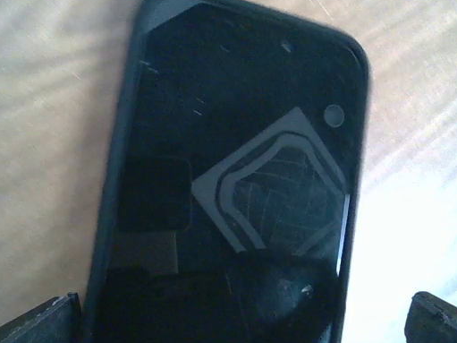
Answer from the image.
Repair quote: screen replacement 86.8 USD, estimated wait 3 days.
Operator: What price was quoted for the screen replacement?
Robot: The screen replacement was quoted at 86.8 USD.
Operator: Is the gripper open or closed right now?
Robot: It looks open.
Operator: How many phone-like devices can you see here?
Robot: There is one phone-like device.
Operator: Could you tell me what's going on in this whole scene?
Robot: A black, phone-like device with rounded corners lies on a light, wood-like surface. Its glossy face reflects pale lines and shapes, and bright light washes over the surface on the right. Dark gripper tips peek in at the two bottom corners.
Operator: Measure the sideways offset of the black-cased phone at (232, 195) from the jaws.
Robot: 3 mm to the left
